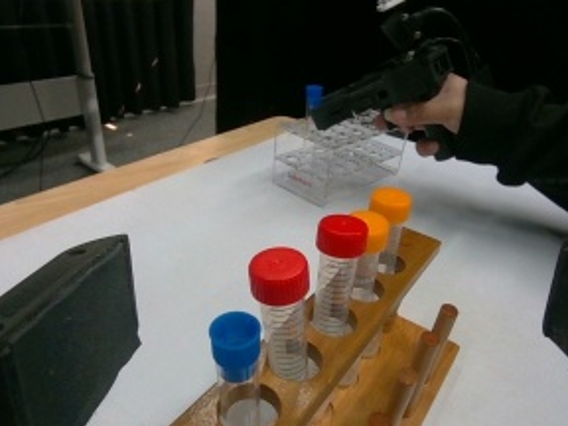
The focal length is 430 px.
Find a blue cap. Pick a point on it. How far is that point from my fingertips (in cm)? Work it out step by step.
Where the fingertips would meet: pixel (336, 265), depth ≈ 11.4 cm
Blue cap: pixel (233, 328), depth ≈ 13.7 cm
Ahead = object depth - fingertip depth = 13.7 - 11.4 = 2.3 cm
Right of the fingertips ≈ -3.1 cm
Down from the fingertips ≈ 2.2 cm
Distance = √(ahead² + right² + down²) = √(2.3² + (-3.1)² + 2.2²) = 4.4 cm
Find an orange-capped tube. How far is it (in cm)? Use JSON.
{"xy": [391, 202], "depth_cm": 21.5}
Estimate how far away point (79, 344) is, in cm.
6.9
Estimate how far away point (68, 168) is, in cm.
184.4
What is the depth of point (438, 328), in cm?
23.6
